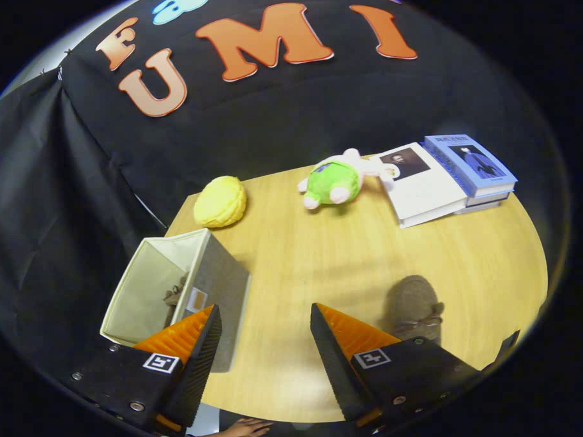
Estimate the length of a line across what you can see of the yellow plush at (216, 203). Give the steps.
Physical size ≈ 15.6 cm
Opposite edges: (193, 209), (247, 196)
Size in pixels = sqrt((247 - 193)^2 + (209 - 196)^2) = 56 px
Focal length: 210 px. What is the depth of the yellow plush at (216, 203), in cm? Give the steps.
Distance from the camera = focal length * physical size / size in pixels = 210 * 15.6 / 56 = 58.5 cm
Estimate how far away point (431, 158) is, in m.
0.38
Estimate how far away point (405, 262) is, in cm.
32.0
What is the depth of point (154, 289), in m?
0.38
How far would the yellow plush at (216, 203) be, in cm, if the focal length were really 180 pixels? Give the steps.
Distance from the camera = focal length * physical size / size in pixels = 180 * 15.6 / 56 = 50.1 cm
